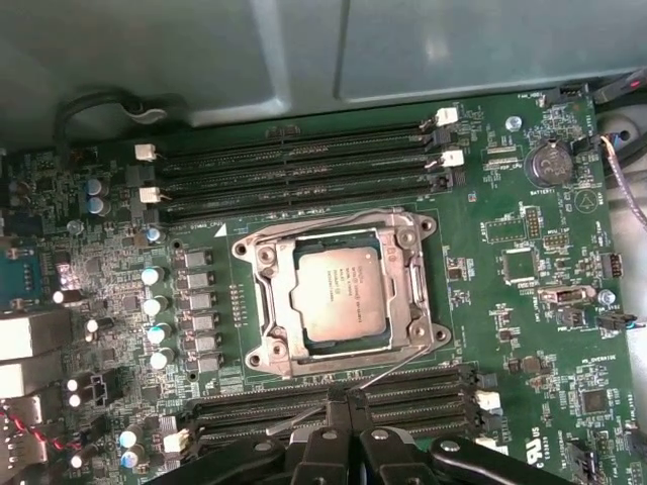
What's the depth of the small square cpu at (341, 293) in this frame? I need it in inches.
Around 7.6 inches.
Between the small square cpu at (341, 293) and the green motherboard at (526, 334), what's the distance? I need it in inches.
Around 3.9 inches.
what depth is the green motherboard at (526, 334) at
I need it in inches.
Around 8.0 inches.
Let me know the depth of pixel (8, 227). I need it in inches.
Around 7.0 inches.
